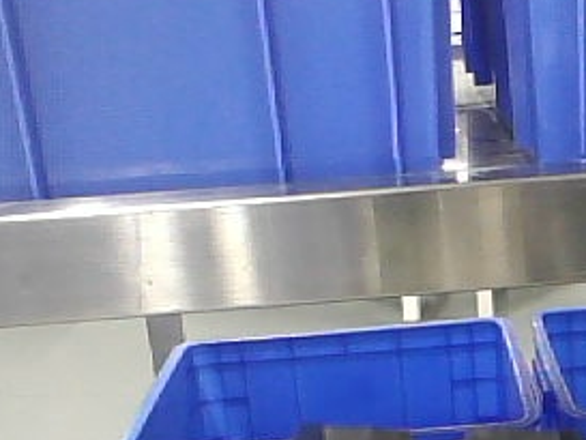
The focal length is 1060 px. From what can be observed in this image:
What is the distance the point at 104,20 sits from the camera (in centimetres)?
58.2

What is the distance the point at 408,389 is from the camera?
4.346 feet

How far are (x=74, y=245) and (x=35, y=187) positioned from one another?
5.1 cm

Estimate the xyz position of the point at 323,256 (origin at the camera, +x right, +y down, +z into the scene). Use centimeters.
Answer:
(1.6, 1.9, 56.6)

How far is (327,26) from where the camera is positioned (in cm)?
57.7

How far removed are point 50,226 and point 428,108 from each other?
0.212 m

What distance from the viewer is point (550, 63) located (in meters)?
0.588

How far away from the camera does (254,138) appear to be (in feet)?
1.952

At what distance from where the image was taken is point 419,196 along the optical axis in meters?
0.554

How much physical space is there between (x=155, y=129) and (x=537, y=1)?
222mm

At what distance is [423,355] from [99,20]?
2.707 ft

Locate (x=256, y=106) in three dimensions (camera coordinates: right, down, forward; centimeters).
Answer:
(-2.0, -6.3, 59.0)

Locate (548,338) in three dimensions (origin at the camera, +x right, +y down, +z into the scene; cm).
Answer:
(31.7, 14.6, 128.8)

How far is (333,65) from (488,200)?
0.373ft

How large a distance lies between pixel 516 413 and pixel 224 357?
1.208ft

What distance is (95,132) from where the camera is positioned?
1.964 feet

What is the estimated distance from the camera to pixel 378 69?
581 millimetres

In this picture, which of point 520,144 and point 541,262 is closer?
point 541,262

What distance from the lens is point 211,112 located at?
1.944 feet
